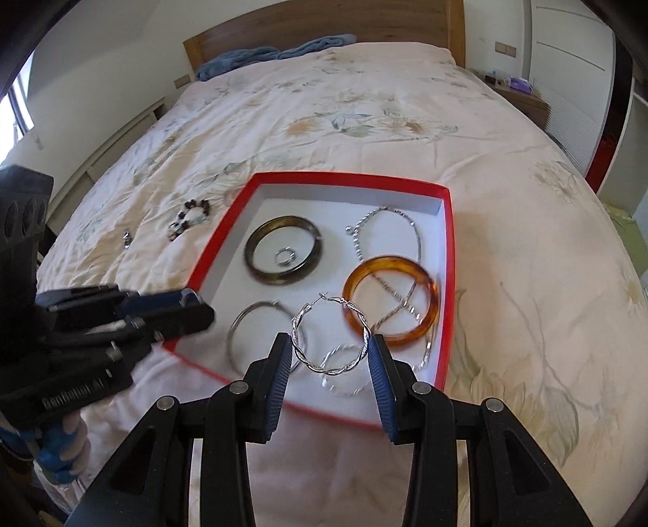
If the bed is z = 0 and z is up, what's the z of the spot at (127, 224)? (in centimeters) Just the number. 1.5
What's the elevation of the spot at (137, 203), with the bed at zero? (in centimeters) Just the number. 2.3
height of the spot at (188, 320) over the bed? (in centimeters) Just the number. 8.0
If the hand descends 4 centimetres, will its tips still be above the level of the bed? yes
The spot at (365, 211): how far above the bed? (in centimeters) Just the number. 0.0
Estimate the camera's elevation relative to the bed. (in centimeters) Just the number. 17.9
